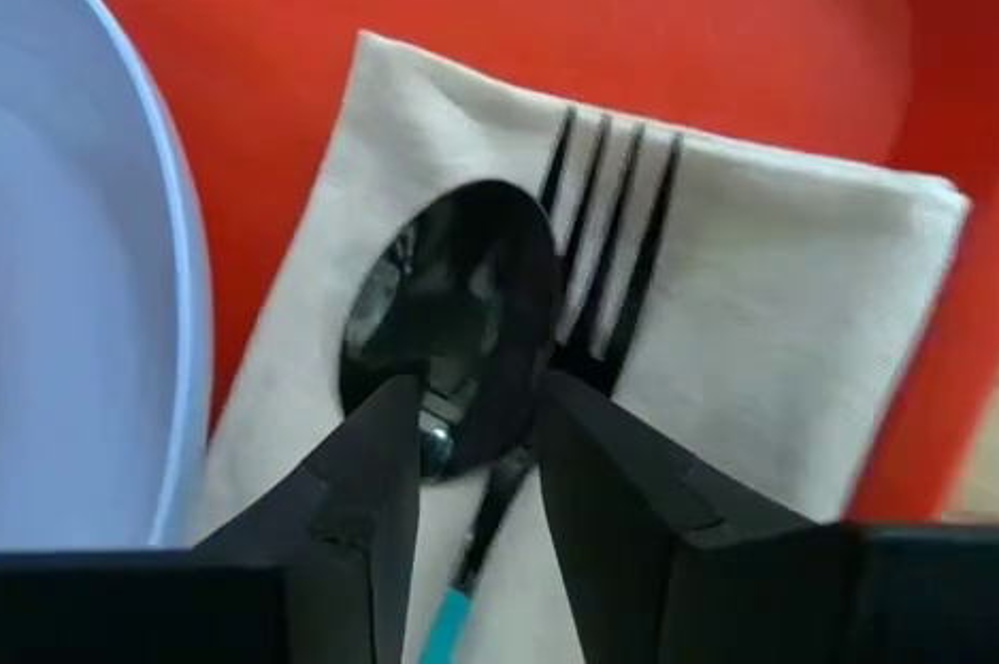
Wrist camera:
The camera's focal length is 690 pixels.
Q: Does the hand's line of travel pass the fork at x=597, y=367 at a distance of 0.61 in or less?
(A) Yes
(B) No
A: B
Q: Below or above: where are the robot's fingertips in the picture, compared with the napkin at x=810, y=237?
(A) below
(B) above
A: A
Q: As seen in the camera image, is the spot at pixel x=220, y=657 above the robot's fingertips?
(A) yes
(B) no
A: B
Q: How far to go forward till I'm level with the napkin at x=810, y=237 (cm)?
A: 2.0 cm
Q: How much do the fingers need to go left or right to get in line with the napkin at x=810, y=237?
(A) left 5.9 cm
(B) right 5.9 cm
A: B
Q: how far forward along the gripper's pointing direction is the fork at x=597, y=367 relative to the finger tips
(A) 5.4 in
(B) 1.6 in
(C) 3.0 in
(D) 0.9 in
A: D
